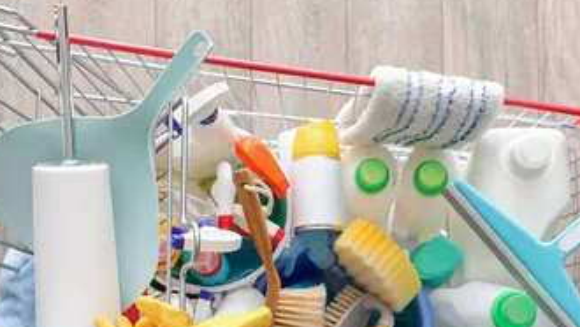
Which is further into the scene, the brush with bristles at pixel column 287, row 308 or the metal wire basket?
metal wire basket
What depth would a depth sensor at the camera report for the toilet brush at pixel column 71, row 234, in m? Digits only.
1.35
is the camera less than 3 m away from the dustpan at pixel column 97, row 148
Yes.
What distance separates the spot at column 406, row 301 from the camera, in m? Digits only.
1.54
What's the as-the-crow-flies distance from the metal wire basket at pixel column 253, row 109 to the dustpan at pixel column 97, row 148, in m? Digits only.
0.54
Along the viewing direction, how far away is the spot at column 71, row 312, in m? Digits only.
1.36
